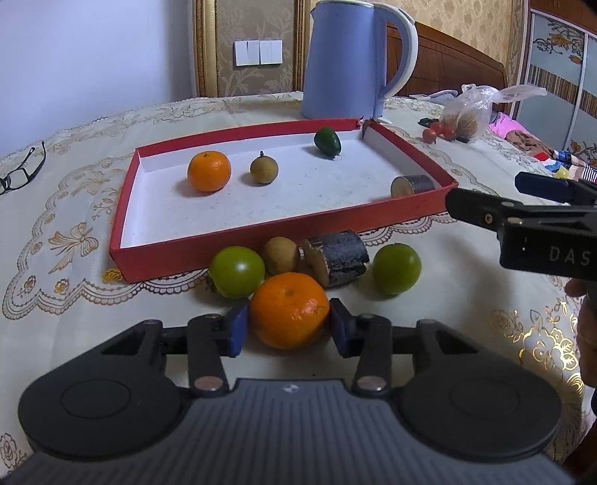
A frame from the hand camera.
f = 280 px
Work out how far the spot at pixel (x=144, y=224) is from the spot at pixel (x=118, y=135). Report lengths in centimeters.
32.0 cm
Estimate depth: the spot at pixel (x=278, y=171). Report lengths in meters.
0.283 m
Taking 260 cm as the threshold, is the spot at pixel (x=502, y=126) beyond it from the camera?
no
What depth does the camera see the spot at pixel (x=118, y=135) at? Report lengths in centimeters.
42.4 cm
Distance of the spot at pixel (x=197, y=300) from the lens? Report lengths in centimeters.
17.7 cm
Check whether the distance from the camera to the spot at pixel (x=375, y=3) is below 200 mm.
no
